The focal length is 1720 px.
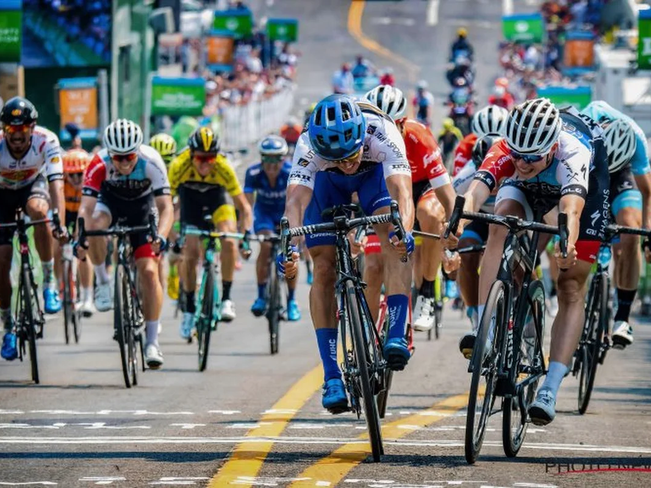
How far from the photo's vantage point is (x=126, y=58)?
44.8 m

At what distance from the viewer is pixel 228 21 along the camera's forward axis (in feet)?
198

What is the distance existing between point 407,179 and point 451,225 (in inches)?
27.8

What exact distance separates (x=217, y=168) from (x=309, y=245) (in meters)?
7.32

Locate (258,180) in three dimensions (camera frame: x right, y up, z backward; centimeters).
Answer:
(-71, 68, -1850)

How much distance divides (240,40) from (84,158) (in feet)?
143

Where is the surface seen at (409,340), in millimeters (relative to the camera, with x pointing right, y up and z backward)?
(529, -604, -10827)

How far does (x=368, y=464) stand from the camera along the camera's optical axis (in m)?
9.25

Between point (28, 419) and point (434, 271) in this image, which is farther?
point (434, 271)

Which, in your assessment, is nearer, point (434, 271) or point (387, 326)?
point (387, 326)

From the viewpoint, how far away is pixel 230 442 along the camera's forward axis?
33.2 ft

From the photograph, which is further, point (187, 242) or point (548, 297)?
point (548, 297)

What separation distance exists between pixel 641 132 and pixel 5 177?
18.1 ft

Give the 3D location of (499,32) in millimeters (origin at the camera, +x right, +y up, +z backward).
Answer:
(7667, 9316, -75730)

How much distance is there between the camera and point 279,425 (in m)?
11.0

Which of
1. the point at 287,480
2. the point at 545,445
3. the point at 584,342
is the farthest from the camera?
the point at 584,342

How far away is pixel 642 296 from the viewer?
25160mm

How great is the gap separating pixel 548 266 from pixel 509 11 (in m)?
54.1

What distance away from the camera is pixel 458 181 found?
47.3 ft

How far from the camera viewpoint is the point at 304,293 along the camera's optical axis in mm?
26845

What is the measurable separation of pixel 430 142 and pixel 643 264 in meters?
12.7

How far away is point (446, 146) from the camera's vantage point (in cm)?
3837

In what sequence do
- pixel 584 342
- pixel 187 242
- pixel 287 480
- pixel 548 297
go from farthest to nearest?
pixel 548 297 → pixel 187 242 → pixel 584 342 → pixel 287 480
